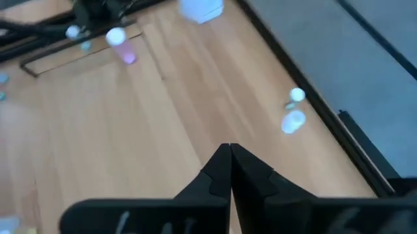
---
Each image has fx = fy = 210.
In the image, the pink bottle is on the left.
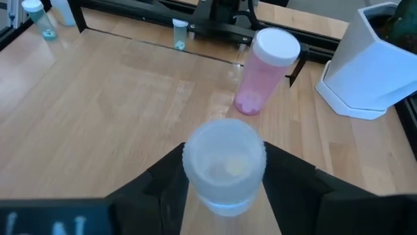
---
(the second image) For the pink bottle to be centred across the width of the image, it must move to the left.
